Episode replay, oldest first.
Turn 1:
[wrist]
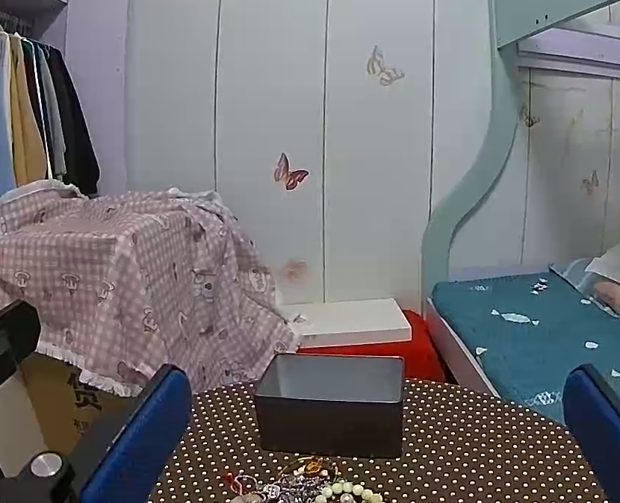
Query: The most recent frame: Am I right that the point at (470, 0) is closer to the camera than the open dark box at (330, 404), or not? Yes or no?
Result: No
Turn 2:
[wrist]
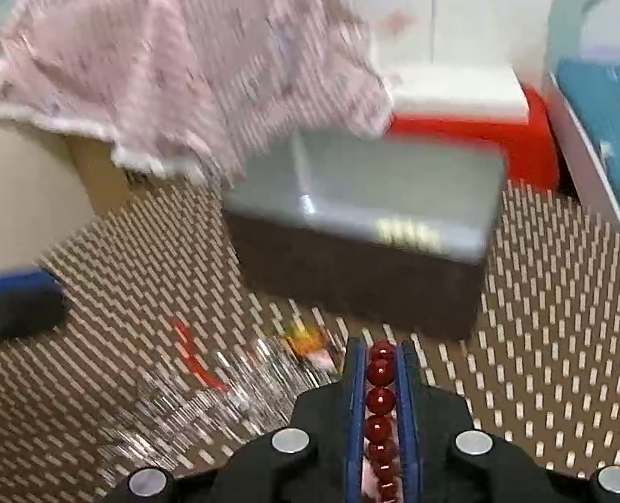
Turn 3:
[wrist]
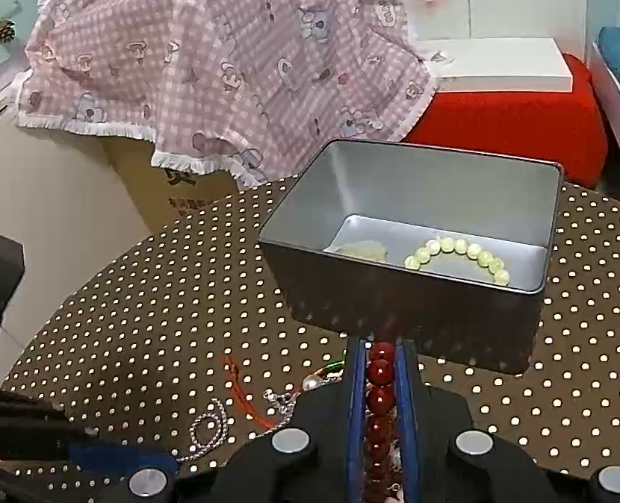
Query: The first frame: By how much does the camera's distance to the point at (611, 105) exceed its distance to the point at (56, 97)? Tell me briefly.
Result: By about 26 centimeters.
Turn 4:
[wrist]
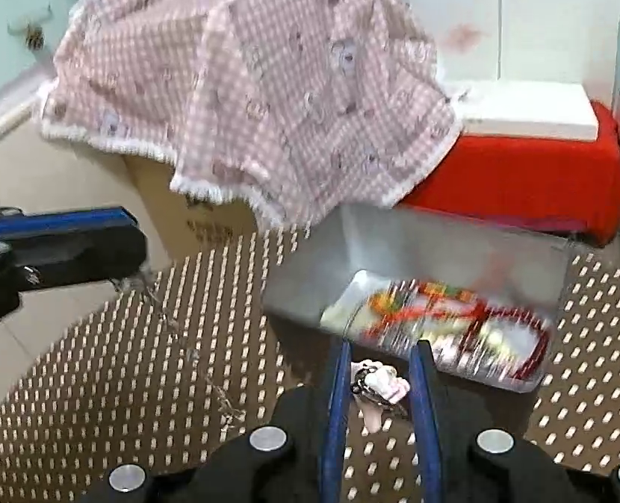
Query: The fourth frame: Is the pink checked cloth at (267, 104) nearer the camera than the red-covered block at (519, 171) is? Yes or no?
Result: Yes
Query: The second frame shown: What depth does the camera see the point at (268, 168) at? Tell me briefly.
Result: Maybe 27 centimeters.
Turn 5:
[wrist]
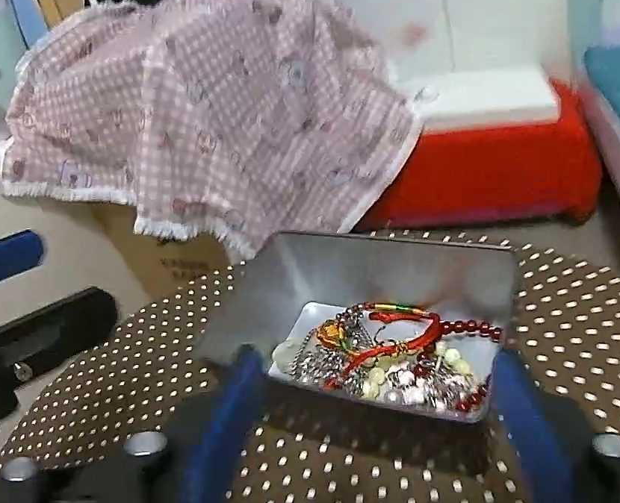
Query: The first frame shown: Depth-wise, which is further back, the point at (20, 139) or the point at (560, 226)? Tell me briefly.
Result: the point at (560, 226)
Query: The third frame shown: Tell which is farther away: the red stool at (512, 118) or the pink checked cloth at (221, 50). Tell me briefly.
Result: My answer is the red stool.
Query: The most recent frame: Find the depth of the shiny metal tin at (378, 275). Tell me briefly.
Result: Approximately 26 centimeters.
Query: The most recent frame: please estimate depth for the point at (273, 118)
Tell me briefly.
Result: Close to 99 centimeters.
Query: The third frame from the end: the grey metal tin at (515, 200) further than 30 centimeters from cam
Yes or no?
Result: No
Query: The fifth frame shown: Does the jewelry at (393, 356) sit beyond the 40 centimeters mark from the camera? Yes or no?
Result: No
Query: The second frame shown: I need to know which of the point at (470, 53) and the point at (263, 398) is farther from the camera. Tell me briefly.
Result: I think the point at (470, 53).
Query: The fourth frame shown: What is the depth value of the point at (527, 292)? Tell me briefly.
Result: Maybe 25 centimeters.
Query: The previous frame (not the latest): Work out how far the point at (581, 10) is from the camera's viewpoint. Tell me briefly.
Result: 104 centimeters, roughly.
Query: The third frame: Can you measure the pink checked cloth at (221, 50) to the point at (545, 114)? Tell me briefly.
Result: That's roughly 83 centimeters.
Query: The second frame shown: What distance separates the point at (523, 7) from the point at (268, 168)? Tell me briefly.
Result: ~132 centimeters
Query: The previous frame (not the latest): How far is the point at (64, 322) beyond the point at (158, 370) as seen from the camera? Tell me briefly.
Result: That's about 65 centimeters.
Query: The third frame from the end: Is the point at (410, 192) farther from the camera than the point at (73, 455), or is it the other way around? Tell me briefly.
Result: The point at (410, 192) is further.
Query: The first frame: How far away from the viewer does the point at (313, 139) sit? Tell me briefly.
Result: I'd estimate 163 centimeters.
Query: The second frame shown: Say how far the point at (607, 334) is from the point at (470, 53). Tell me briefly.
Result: 134 centimeters or so.
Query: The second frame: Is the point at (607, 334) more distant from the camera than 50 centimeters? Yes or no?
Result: No
